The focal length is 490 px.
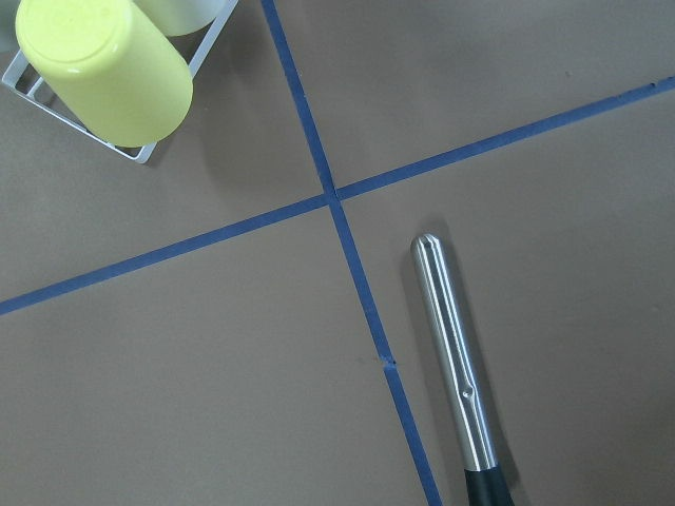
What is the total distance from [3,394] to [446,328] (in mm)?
352

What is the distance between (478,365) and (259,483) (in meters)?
0.190

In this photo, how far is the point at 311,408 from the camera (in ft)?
1.238

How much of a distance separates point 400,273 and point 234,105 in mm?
188

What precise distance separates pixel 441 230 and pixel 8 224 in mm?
348

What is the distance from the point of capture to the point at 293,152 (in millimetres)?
389

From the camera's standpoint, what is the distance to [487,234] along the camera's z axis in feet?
1.242

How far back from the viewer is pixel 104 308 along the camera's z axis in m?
0.389

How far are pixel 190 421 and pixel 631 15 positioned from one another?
469mm

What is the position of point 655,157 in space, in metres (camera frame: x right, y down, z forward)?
(0.244, -0.076, 0.376)

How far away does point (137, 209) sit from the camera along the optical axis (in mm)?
393

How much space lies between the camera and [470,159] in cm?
38.3

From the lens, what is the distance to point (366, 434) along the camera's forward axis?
0.374 m

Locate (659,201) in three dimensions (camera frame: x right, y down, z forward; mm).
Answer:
(246, -41, 374)

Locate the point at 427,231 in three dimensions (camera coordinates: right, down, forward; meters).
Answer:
(0.070, -0.019, 0.381)

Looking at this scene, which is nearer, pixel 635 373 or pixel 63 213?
pixel 635 373

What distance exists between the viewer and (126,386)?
0.385 metres

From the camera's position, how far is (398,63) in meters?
0.389

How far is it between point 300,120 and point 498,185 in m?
0.163

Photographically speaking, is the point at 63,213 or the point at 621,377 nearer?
the point at 621,377
